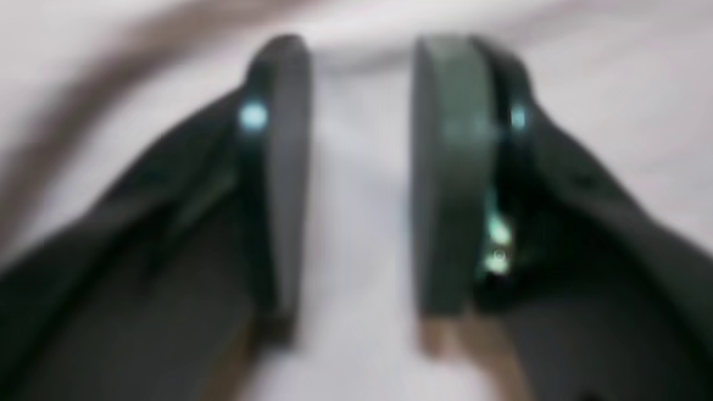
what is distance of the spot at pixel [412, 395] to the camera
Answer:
0.126 meters
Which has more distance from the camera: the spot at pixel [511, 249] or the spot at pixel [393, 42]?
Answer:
the spot at pixel [393, 42]
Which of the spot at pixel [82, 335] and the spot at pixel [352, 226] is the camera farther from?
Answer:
the spot at pixel [352, 226]
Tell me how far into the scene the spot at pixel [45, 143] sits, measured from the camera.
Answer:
0.121 meters
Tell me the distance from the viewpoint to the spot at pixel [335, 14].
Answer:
0.124 meters
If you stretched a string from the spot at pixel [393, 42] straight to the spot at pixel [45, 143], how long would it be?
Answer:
0.066 meters
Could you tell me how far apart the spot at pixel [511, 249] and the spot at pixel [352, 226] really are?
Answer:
0.037 meters
